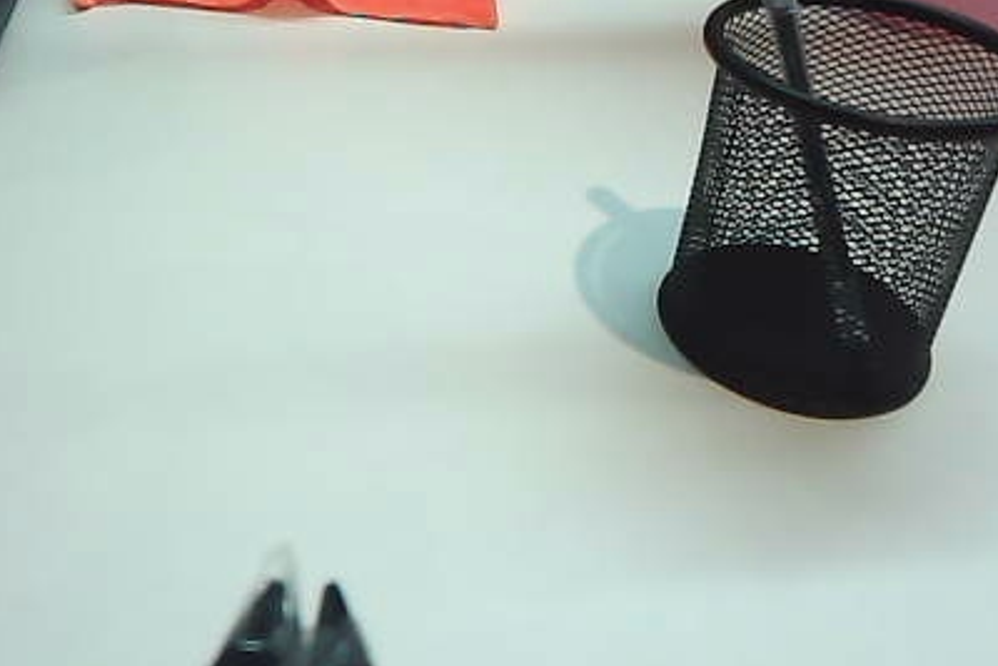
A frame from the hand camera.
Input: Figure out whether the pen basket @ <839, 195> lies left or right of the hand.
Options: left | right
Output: right
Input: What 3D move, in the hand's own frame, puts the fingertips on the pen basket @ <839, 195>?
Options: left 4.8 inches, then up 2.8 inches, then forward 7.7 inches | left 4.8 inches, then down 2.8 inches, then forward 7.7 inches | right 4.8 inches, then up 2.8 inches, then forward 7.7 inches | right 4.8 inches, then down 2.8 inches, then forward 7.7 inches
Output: right 4.8 inches, then down 2.8 inches, then forward 7.7 inches
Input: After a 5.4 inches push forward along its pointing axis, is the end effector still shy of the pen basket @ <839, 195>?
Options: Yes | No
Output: Yes
